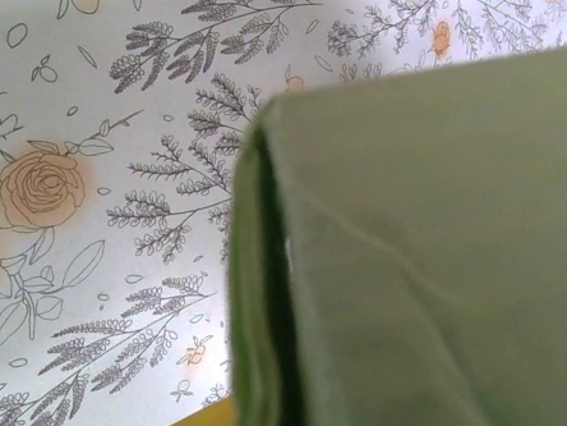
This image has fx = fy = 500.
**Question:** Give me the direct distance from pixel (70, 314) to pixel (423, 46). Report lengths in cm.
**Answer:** 24.3 centimeters.

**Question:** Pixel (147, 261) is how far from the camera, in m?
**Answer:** 0.203 meters.

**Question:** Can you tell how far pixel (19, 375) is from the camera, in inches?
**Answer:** 7.0 inches.

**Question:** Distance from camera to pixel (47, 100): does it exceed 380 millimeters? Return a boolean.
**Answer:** False

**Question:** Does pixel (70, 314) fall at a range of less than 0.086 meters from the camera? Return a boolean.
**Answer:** False

